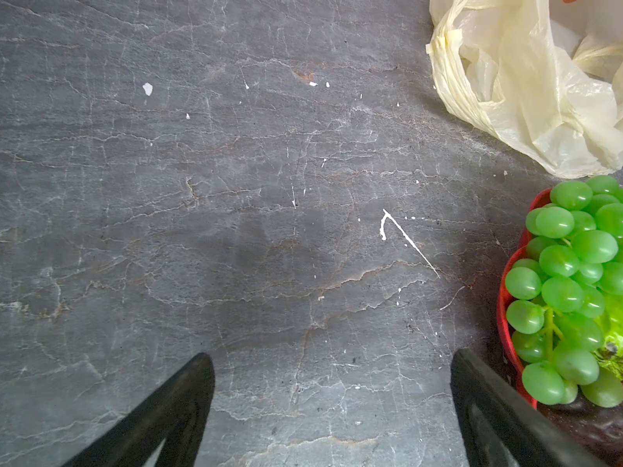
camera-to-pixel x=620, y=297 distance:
15.2 cm
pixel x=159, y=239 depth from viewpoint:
17.7 cm
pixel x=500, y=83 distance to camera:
23.0 cm
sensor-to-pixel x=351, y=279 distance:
19.5 cm
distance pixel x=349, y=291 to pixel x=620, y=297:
17.3 cm
